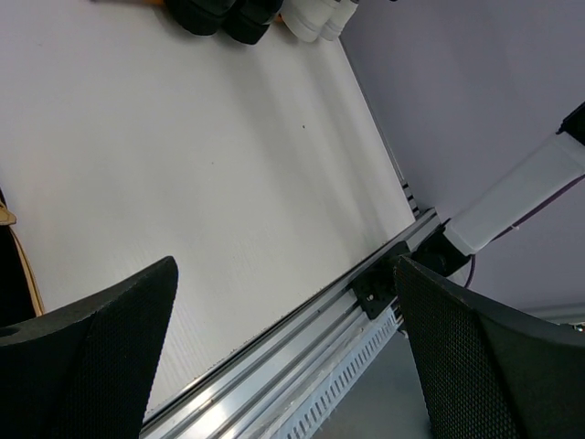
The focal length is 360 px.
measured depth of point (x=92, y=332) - 9 centimeters
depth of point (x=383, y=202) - 71 centimeters
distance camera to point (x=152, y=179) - 38 centimeters
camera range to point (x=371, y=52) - 83 centimeters
